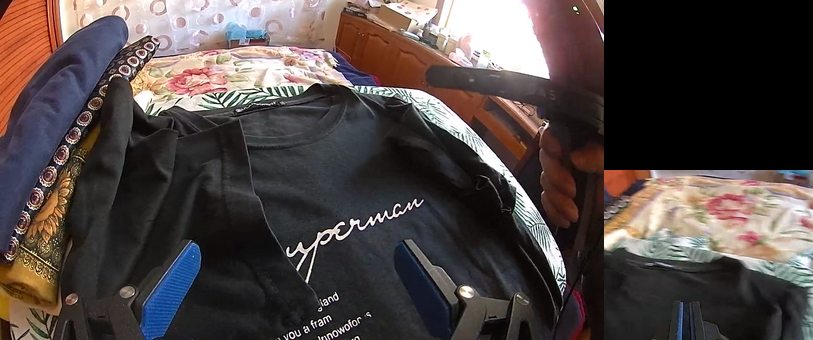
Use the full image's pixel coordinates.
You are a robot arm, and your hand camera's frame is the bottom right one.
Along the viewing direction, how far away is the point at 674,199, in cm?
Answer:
105.0 centimeters.
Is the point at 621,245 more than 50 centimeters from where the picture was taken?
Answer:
Nope.
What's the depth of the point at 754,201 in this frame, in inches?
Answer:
39.0 inches.
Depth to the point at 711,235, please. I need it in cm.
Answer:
77.5 centimeters.
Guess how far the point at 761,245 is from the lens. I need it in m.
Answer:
0.714 meters.
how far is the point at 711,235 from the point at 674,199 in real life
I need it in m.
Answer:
0.407 meters.
